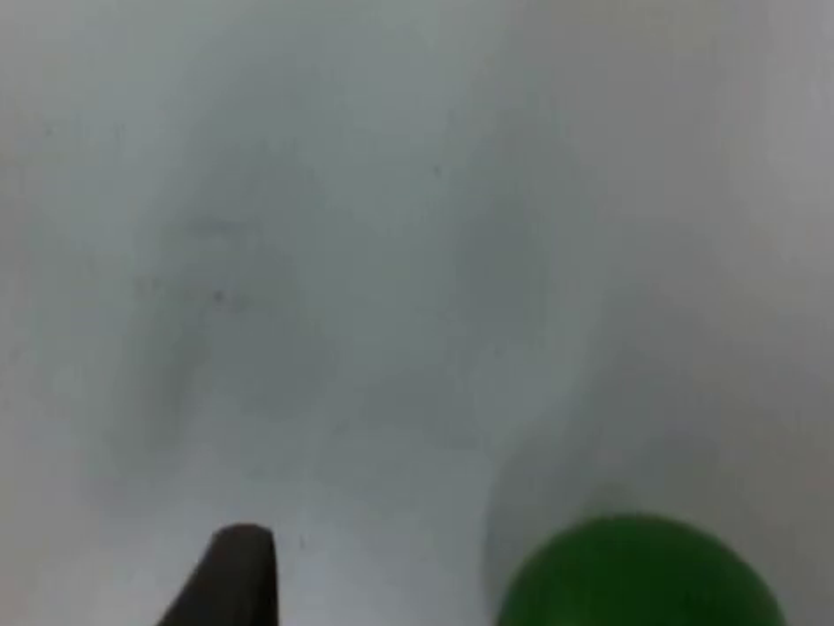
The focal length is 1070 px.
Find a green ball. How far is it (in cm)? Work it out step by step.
Location: (633, 610)
Edges: (502, 609), (780, 609)
Span in the image = 780 - 502 = 278 px
Actual span: about 3.8 cm
Distance = focal length * actual span / span in the image = 1070 * 3.8 / 278 = 14.6 cm
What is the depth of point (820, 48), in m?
0.193
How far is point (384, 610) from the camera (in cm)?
18.4
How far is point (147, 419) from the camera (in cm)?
19.0
